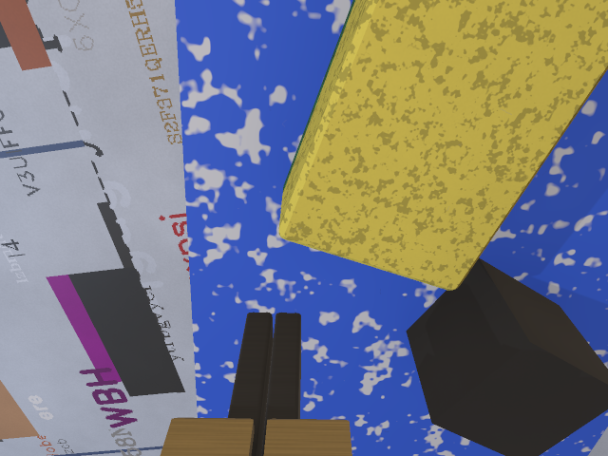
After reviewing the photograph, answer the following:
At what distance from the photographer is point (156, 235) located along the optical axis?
7.36 inches

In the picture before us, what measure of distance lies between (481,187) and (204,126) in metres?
0.099

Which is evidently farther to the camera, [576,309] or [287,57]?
[576,309]

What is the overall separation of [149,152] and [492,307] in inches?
5.74

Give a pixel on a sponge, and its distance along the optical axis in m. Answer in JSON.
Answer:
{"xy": [437, 127], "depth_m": 0.125}

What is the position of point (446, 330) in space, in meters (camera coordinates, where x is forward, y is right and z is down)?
(0.188, 0.061, 0.044)

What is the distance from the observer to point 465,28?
11.1 cm

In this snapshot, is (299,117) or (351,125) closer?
(351,125)

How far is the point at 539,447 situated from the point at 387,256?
0.108 metres

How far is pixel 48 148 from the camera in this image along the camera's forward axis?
16.8cm

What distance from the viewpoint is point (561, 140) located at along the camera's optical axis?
165 millimetres

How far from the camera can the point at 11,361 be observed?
0.741 ft

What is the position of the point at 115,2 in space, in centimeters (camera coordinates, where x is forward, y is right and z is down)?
(14.3, -6.1, -7.4)

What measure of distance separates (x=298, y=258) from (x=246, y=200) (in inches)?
1.39

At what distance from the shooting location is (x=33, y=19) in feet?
0.476

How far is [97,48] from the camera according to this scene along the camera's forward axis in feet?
0.491

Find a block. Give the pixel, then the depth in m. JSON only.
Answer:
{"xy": [505, 366], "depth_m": 0.153}

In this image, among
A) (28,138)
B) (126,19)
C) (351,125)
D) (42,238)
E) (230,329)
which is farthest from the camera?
(230,329)

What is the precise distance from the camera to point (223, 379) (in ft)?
0.758
